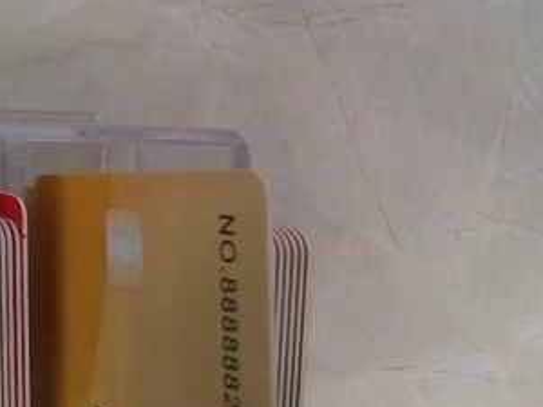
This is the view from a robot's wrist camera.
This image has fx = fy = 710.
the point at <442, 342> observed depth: 182 mm
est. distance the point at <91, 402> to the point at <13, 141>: 75 mm
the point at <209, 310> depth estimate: 85 mm
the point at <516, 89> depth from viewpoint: 178 mm
